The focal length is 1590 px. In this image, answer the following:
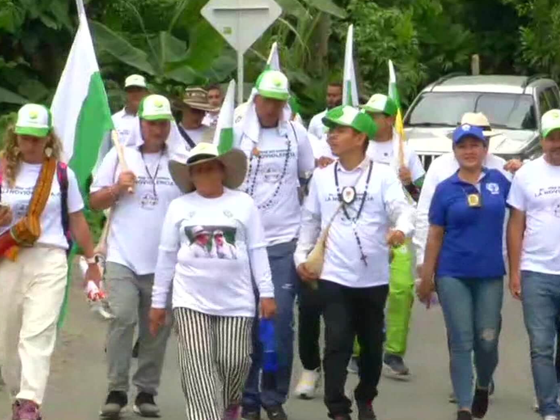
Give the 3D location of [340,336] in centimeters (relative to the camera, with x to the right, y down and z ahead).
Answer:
(33, 70, 875)

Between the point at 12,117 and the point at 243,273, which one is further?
the point at 12,117

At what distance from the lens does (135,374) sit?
375 inches

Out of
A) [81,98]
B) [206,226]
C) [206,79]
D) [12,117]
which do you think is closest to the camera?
[206,226]

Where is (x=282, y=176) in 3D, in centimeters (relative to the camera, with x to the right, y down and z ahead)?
(2, -20, 952)

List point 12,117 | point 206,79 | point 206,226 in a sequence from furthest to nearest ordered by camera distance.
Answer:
point 206,79 → point 12,117 → point 206,226

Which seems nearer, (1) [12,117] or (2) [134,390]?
(2) [134,390]

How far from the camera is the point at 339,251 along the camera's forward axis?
8762mm

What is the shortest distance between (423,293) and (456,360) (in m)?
0.47

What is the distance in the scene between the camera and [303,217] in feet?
29.7

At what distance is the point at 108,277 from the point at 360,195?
5.26 feet

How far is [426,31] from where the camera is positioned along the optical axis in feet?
101

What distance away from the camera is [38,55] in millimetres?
19965

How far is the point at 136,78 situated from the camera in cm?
1235

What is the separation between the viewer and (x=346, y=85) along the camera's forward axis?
13.9 meters

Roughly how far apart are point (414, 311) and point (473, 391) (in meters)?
4.48

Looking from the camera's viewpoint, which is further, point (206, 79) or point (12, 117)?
point (206, 79)

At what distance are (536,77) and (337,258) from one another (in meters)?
13.2

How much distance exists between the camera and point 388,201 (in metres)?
8.78

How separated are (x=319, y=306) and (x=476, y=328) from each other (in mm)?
897

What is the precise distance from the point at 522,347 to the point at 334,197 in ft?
12.8

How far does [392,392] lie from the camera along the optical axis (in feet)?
34.4

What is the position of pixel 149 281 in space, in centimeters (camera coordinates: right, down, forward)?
(-76, 42, 932)
